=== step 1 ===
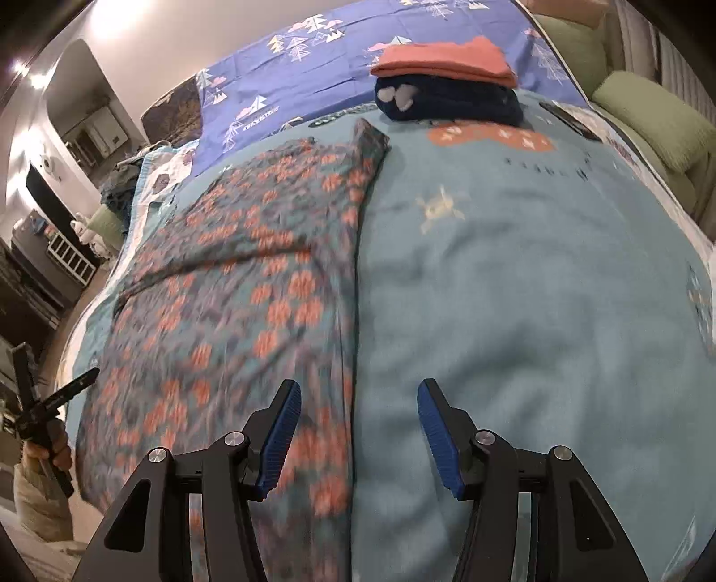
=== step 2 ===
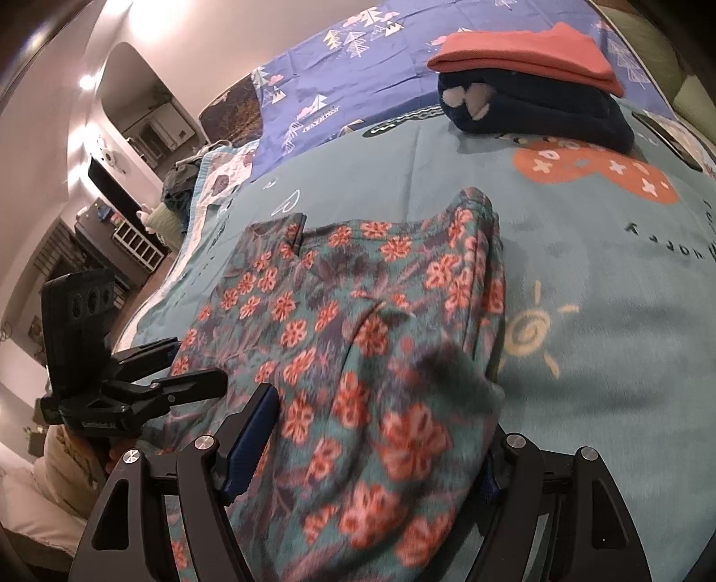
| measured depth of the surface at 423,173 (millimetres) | 217 |
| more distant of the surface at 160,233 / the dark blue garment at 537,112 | surface at 160,233 |
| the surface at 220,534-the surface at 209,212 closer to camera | surface at 220,534 |
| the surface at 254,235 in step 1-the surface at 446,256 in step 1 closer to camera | surface at 446,256 in step 1 |
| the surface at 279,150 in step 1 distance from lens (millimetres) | 343 |
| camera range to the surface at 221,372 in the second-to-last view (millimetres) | 149 |
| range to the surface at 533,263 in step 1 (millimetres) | 137 |
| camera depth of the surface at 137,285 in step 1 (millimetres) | 281 |
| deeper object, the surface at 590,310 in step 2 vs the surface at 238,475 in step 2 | surface at 590,310 in step 2 |
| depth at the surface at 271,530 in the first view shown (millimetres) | 95 |
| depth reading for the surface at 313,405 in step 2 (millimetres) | 96 |
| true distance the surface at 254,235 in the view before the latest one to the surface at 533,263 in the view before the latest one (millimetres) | 212 |
